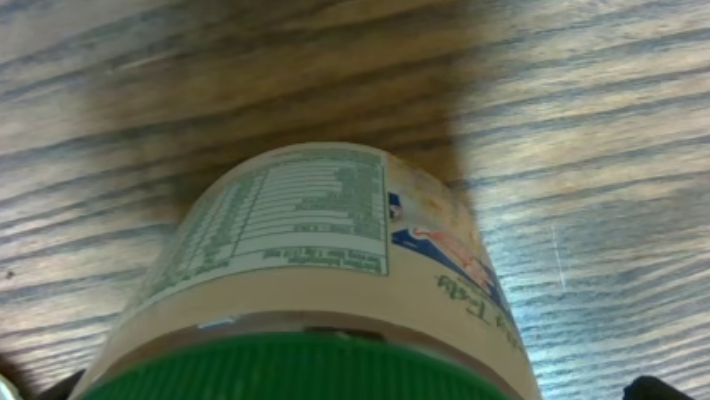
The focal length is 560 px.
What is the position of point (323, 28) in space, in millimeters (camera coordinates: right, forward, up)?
(-6, 103, 32)

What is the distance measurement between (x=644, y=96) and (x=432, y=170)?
0.146 ft

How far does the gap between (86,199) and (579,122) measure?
0.103 meters

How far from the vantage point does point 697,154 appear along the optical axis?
112 mm

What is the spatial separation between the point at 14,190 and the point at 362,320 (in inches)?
3.65

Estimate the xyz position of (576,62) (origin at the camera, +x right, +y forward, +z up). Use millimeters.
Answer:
(43, 105, 27)

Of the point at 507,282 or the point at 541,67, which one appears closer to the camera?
the point at 541,67

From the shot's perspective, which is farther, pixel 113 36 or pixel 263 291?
pixel 113 36

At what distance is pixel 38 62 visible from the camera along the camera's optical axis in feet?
0.350

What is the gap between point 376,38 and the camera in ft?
0.340

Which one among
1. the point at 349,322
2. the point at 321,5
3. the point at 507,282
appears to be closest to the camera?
the point at 349,322

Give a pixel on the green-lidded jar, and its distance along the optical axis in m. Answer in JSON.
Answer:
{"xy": [311, 264], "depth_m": 0.069}

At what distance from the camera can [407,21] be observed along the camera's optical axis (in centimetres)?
10.2

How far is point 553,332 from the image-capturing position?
132mm

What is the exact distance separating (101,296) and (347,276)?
85 mm

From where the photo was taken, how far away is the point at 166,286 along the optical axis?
0.073 metres

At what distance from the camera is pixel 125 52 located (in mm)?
106

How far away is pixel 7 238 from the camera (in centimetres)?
12.3
